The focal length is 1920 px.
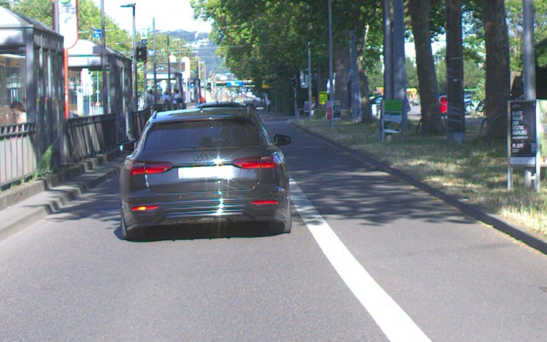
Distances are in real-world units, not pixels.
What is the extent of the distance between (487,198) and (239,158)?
18.6ft

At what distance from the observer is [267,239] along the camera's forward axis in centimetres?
2114

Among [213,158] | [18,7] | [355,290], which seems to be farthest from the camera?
[18,7]

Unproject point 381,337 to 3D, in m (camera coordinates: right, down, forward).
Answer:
(0.69, 1.06, 12.33)

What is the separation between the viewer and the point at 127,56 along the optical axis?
52.7m

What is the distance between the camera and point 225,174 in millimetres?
20132

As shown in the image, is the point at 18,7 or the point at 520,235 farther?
the point at 18,7

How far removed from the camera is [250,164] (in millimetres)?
19885

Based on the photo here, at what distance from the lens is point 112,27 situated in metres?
51.7

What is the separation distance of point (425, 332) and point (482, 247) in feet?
21.7

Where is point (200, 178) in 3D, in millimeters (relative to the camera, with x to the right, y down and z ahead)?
(-757, 77, 19942)

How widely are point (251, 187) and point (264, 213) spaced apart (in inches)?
12.1

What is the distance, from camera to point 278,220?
20.0 metres

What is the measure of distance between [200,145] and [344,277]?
12.7 ft

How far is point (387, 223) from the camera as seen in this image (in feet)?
74.9

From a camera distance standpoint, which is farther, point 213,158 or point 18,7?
point 18,7

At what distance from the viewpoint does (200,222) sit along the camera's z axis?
19.8 metres

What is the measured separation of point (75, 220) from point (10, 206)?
113 cm

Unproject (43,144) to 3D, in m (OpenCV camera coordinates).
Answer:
(-3.68, -0.43, 30.67)

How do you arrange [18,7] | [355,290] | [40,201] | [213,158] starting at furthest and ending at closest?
1. [18,7]
2. [40,201]
3. [213,158]
4. [355,290]

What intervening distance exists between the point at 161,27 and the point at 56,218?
48.7 metres

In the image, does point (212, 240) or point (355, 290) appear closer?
point (355, 290)

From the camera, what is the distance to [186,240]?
21.1 metres
